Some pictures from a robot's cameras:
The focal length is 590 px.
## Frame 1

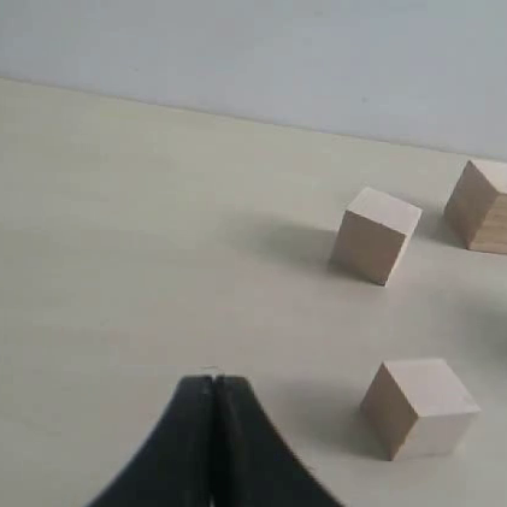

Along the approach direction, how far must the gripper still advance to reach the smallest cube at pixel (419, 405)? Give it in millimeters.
164 millimetres.
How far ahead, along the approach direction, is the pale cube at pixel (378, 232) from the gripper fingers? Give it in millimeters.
316 millimetres.
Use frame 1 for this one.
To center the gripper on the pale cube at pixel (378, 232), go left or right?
Right.
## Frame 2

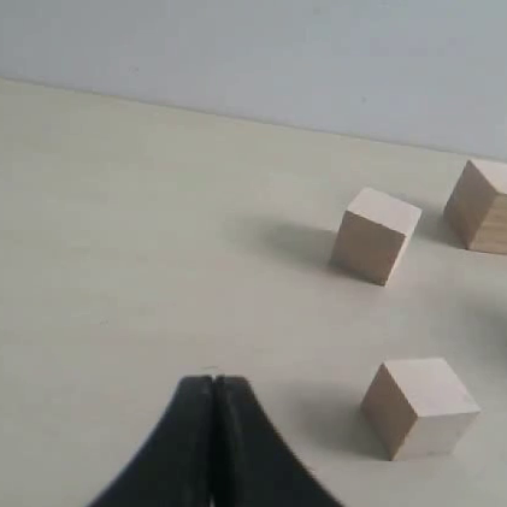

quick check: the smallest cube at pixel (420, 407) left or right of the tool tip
Right.
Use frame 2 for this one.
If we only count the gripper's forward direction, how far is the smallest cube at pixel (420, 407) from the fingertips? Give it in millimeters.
162 millimetres.
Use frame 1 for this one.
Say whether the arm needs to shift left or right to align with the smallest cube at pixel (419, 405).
Right.
